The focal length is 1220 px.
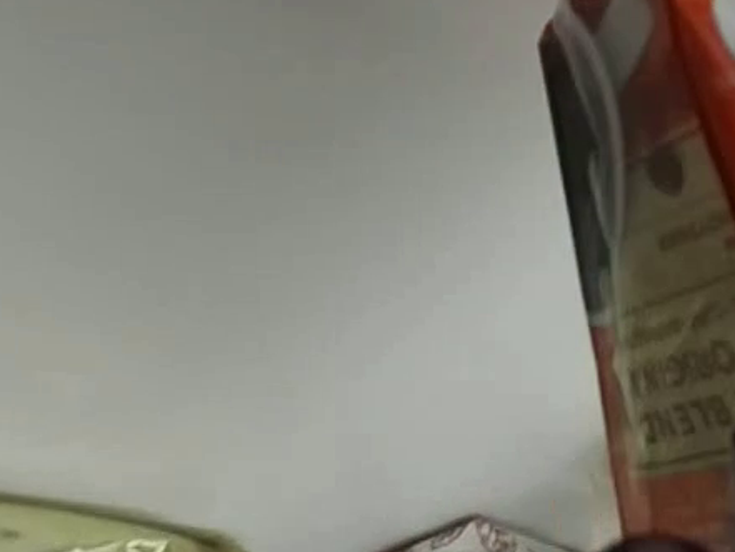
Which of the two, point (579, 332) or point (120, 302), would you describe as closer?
point (120, 302)

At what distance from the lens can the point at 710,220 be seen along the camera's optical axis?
153mm

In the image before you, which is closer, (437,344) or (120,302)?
(120,302)

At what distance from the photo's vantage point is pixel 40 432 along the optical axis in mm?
372

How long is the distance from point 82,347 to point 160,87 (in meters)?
0.098

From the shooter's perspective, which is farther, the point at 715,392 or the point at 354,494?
the point at 354,494

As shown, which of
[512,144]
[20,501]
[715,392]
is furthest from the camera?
[20,501]

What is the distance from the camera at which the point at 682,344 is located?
0.536 ft

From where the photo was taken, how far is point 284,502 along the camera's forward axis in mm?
443

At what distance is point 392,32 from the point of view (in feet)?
0.861

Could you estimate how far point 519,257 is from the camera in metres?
0.339

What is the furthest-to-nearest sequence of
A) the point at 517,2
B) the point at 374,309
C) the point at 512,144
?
the point at 374,309
the point at 512,144
the point at 517,2

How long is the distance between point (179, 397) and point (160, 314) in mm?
44

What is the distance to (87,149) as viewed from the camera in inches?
10.95

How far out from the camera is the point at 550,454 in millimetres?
452

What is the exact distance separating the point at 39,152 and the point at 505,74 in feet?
0.329

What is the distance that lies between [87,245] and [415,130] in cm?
8.2

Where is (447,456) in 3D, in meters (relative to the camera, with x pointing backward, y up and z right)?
(-0.438, -0.065, 0.029)

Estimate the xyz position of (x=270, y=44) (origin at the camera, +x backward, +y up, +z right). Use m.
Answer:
(-0.260, 0.047, -0.018)

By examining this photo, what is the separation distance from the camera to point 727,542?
0.519 ft

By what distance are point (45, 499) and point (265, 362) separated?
0.096 metres

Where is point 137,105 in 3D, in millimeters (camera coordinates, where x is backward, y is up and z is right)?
(-270, 35, -46)

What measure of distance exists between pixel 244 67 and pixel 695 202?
13.3 centimetres
